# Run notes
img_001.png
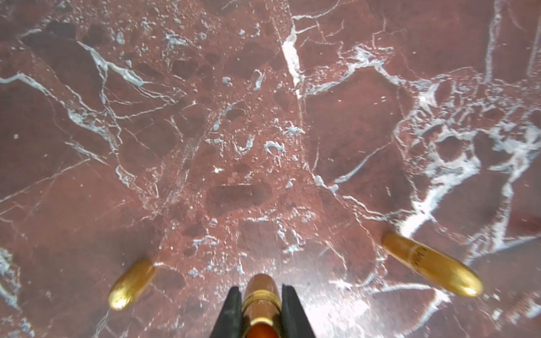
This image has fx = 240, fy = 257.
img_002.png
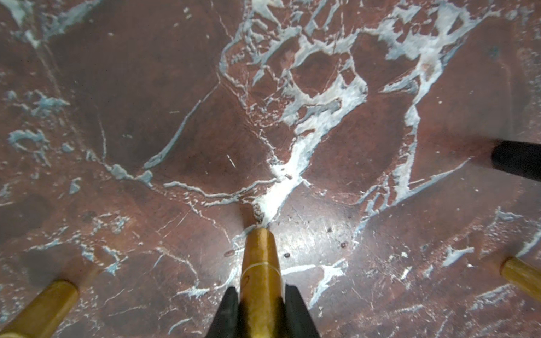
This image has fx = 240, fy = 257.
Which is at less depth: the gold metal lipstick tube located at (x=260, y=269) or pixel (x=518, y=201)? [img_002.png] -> gold metal lipstick tube located at (x=260, y=269)
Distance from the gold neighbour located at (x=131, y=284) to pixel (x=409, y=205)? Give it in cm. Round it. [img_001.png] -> 22
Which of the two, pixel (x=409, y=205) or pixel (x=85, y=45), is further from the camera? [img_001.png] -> pixel (x=409, y=205)
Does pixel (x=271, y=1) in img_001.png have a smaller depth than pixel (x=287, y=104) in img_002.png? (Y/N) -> N
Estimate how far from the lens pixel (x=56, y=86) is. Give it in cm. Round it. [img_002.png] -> 11
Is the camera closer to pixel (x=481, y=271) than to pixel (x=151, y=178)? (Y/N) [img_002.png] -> N
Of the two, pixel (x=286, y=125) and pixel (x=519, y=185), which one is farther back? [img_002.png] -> pixel (x=519, y=185)
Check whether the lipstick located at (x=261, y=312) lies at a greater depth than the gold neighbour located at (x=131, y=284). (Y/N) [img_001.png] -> N
